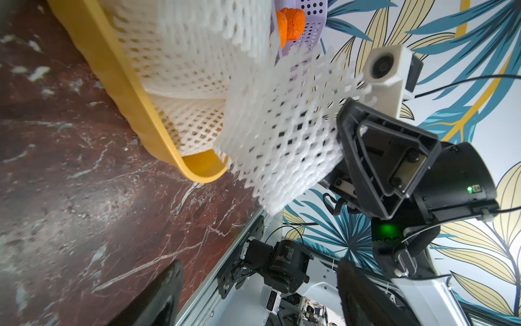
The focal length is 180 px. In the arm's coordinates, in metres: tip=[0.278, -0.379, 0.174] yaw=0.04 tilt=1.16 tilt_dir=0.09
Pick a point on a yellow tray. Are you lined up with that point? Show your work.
Yellow tray: at (80, 15)
Where the gripper would land if lowered vertically: (91, 195)
Gap right in the image ≈ 0.006 m, ignoring height (the point only appears left of the landing spot because of the viewpoint)
Gap up in the image ≈ 0.111 m
Image right, in the arm's axes = (cos(yaw), sin(yaw)) = (cos(0.04), sin(0.04)) = (0.999, 0.040)
Image up, in the arm's axes = (-sin(yaw), cos(yaw)) = (-0.040, 0.999)
Move = gap right × image right + gap up × image up = 0.006 × (0.999, 0.040) + 0.111 × (-0.040, 0.999) = (0.002, 0.111) m
Target = tip + move = (0.278, -0.379) + (0.002, 0.111) = (0.280, -0.268) m
Distance to move = √(0.002² + 0.111²) = 0.111 m
Lined up (within 0.02 m)? 0.111 ≥ 0.02, so no
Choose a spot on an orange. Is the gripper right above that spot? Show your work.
Orange: at (295, 16)
Where the gripper would land if lowered vertically: (91, 195)
Gap right in the image ≈ 0.371 m
Gap up in the image ≈ 0.183 m
Image right, in the arm's axes = (cos(yaw), sin(yaw)) = (cos(0.04), sin(0.04)) = (0.999, 0.040)
Image up, in the arm's axes = (-sin(yaw), cos(yaw)) = (-0.040, 0.999)
Move = gap right × image right + gap up × image up = 0.371 × (0.999, 0.040) + 0.183 × (-0.040, 0.999) = (0.363, 0.198) m
Target = tip + move = (0.278, -0.379) + (0.363, 0.198) = (0.641, -0.181) m
Distance to move = √(0.363² + 0.198²) = 0.413 m
Lined up (within 0.02 m)? 0.413 ≥ 0.02, so no
